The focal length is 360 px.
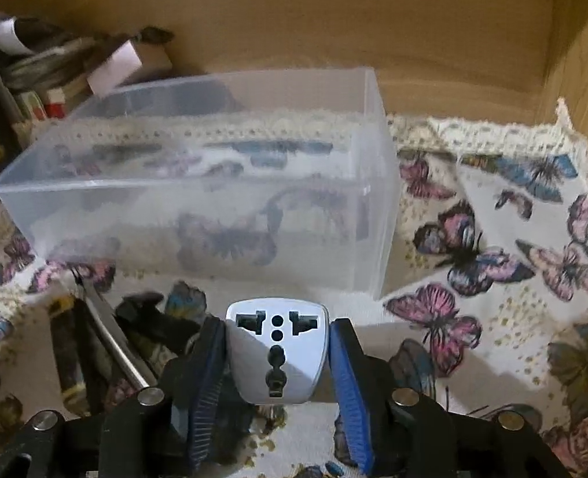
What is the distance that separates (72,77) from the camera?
301 mm

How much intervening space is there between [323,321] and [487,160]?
0.251m

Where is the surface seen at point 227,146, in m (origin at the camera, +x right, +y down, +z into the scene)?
(-0.062, -0.087, 0.324)

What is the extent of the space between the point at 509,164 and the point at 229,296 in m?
0.261

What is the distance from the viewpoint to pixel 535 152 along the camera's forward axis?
272 mm

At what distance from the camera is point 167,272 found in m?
0.213

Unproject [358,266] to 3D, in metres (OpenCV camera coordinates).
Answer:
(0.033, 0.014, 0.182)

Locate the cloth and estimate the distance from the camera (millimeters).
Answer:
(486, 380), 149 millimeters

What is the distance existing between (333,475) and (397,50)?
1.222ft

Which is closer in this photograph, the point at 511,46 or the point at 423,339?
the point at 423,339

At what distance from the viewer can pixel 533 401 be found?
0.433ft

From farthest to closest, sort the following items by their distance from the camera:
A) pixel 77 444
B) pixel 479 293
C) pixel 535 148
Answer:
1. pixel 535 148
2. pixel 479 293
3. pixel 77 444

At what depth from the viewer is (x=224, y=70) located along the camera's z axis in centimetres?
37.6

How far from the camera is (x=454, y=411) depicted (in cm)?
14.0

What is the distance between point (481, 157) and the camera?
0.937ft

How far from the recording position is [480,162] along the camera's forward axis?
28.1cm

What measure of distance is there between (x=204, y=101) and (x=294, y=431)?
0.275m

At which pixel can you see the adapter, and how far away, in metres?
(278, 351), 0.115 metres

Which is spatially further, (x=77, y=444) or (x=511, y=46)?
(x=511, y=46)

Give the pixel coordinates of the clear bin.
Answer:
(213, 183)
